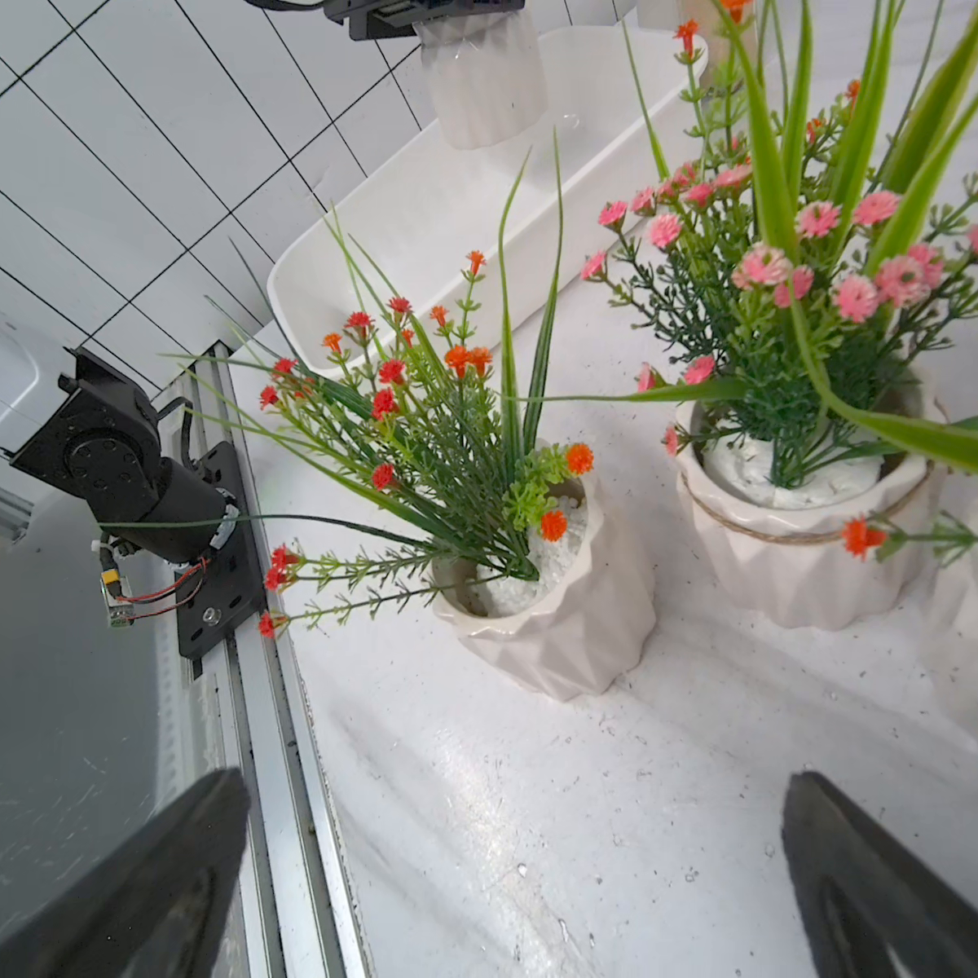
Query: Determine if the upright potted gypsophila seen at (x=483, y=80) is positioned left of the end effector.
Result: yes
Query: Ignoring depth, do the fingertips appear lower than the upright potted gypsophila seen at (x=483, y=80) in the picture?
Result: yes
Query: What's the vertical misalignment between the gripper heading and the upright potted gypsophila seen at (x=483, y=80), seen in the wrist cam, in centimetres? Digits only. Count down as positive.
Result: -15.7
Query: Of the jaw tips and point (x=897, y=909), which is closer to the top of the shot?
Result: the jaw tips
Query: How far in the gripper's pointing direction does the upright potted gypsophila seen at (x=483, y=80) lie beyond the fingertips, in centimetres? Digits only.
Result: 40.8
